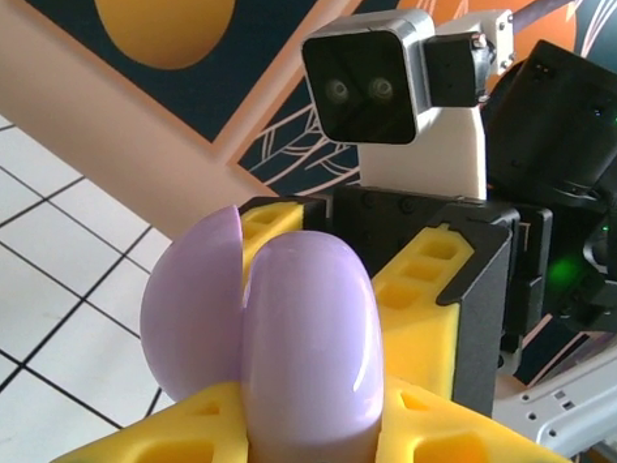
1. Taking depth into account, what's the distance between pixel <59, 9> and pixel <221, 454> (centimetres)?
approx 71.0 centimetres
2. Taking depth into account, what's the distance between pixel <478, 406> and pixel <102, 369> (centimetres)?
approx 35.2 centimetres
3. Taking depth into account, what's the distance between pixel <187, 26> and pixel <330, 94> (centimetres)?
approx 51.9 centimetres
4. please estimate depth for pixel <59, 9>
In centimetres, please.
63.2 centimetres, roughly.
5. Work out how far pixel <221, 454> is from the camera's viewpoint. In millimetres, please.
About 67 millimetres.
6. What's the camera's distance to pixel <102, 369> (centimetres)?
41.8 centimetres.
